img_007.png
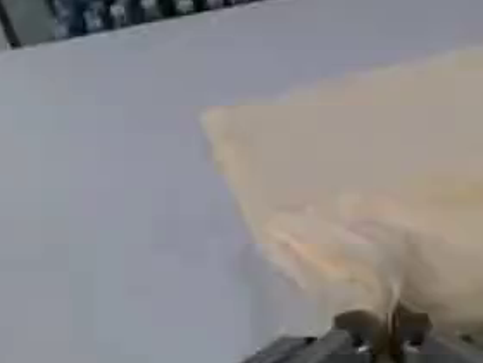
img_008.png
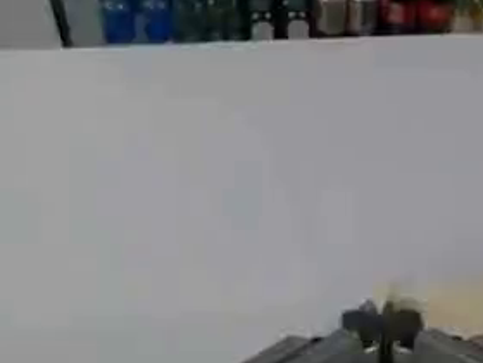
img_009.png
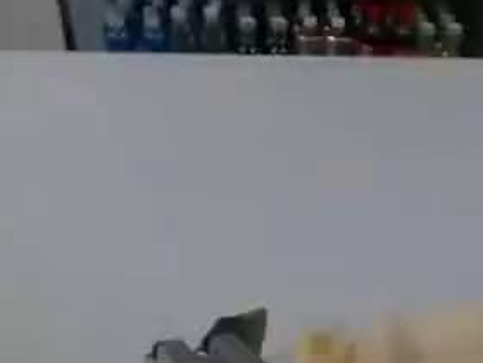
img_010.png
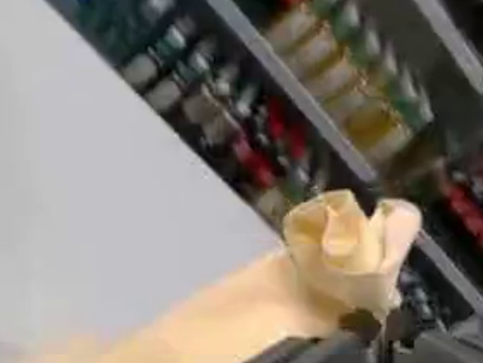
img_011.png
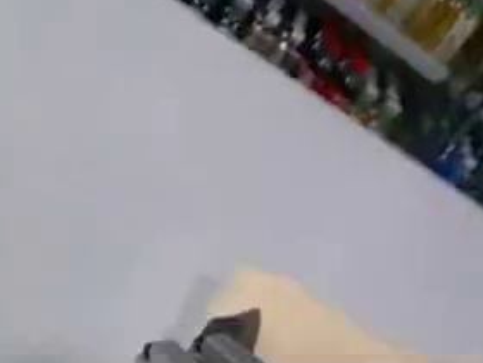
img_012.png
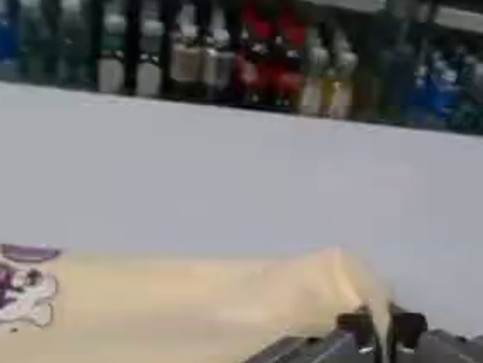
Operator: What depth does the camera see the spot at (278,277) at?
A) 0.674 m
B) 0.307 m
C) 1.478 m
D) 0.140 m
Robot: B) 0.307 m
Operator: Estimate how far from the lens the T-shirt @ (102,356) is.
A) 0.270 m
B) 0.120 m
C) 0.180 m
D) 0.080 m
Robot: A) 0.270 m
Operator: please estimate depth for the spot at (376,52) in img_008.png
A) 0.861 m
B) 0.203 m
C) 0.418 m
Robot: C) 0.418 m
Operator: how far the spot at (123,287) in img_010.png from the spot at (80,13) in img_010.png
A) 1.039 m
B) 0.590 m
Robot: A) 1.039 m
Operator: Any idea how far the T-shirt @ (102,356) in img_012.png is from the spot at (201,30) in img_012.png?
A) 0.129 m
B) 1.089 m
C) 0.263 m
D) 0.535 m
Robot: B) 1.089 m
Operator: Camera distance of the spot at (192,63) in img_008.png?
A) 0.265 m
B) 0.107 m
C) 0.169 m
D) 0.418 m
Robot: D) 0.418 m
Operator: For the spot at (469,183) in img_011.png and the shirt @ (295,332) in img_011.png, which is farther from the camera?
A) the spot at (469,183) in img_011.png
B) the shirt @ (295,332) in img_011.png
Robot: A) the spot at (469,183) in img_011.png
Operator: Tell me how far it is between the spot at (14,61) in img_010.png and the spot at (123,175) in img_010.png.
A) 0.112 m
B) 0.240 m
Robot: A) 0.112 m
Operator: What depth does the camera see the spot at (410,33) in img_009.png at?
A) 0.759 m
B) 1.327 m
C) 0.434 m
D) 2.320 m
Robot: B) 1.327 m
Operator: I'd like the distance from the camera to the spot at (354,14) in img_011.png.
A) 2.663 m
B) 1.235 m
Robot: B) 1.235 m
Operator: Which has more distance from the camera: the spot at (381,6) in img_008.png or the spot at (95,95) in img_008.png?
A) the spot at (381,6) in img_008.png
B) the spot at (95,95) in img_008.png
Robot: A) the spot at (381,6) in img_008.png
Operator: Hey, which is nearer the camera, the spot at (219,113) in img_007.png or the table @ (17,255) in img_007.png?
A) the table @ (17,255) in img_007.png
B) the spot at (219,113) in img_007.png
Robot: A) the table @ (17,255) in img_007.png
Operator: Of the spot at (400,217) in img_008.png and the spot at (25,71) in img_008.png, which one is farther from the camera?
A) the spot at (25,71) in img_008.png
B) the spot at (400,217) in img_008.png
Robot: A) the spot at (25,71) in img_008.png
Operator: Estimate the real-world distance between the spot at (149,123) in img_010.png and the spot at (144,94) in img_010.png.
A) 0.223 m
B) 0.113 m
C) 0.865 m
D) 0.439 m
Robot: C) 0.865 m
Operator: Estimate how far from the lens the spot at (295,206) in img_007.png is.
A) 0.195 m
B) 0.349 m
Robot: B) 0.349 m
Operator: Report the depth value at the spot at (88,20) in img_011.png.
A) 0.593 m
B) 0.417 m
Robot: B) 0.417 m
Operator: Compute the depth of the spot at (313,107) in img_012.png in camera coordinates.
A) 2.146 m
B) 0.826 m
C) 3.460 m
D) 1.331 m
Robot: D) 1.331 m
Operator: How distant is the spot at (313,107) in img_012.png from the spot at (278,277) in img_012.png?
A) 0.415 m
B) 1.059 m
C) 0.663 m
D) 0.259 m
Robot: B) 1.059 m
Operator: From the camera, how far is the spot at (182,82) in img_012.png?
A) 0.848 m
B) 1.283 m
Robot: B) 1.283 m
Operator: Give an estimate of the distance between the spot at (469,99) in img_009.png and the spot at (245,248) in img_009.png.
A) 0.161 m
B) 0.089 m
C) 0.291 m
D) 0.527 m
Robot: C) 0.291 m
